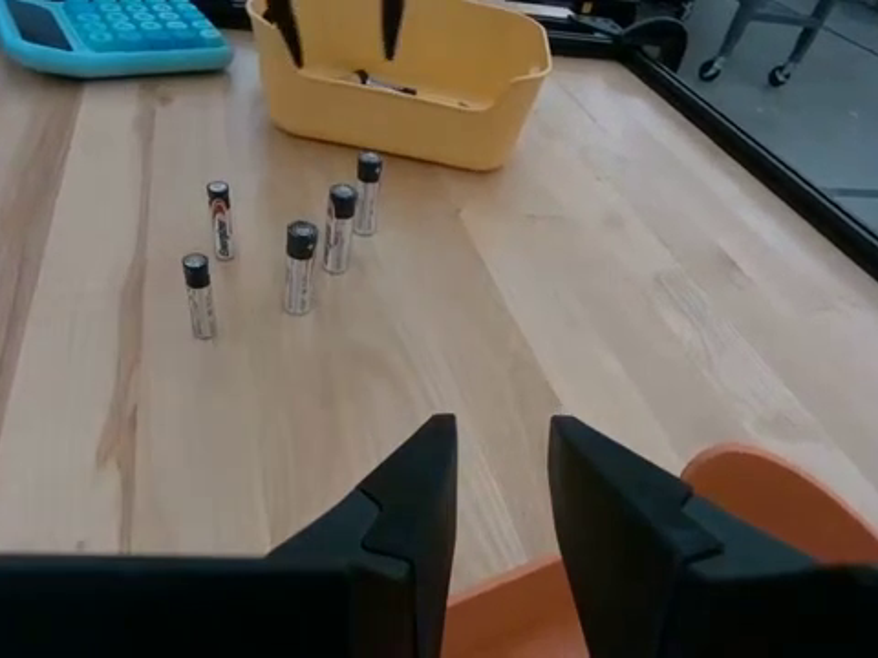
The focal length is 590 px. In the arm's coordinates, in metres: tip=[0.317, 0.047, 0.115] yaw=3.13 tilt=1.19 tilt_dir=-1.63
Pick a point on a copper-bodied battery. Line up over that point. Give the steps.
Copper-bodied battery: at (302, 229)
Where the gripper would land: (459, 598)
Error right in the picture ≈ -0.071 m
Error up in the picture ≈ 0.156 m
Picture right, in the arm's axes = (cos(yaw), sin(yaw)) = (cos(3.13), sin(3.13)) = (-1.000, 0.012)
Picture up, in the arm's axes = (-sin(yaw), cos(yaw)) = (-0.012, -1.000)
Move = error right × picture right + error up × picture up = -0.071 × (-1.000, 0.012) + 0.156 × (-0.012, -1.000) = (0.069, -0.157) m
Goal = tip + move = (0.317, 0.047) + (0.069, -0.157) = (0.386, -0.110) m
Length of the move = √(0.069² + (-0.157)²) = 0.171 m
Lined up before the move (within 0.02 m)? 0.171 ≥ 0.02, so no
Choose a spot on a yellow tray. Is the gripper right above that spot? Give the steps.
Yellow tray: at (472, 61)
Where the gripper would land: (459, 598)
Error right in the picture ≈ 0.014 m
Error up in the picture ≈ 0.435 m
Picture right, in the arm's axes = (cos(yaw), sin(yaw)) = (cos(3.13), sin(3.13)) = (-1.000, 0.012)
Picture up, in the arm's axes = (-sin(yaw), cos(yaw)) = (-0.012, -1.000)
Move = error right × picture right + error up × picture up = 0.014 × (-1.000, 0.012) + 0.435 × (-0.012, -1.000) = (-0.019, -0.435) m
Goal = tip + move = (0.317, 0.047) + (-0.019, -0.435) = (0.298, -0.388) m
Length of the move = √((-0.019)² + (-0.435)²) = 0.435 m
Lined up (within 0.02 m)? 0.435 ≥ 0.02, so no
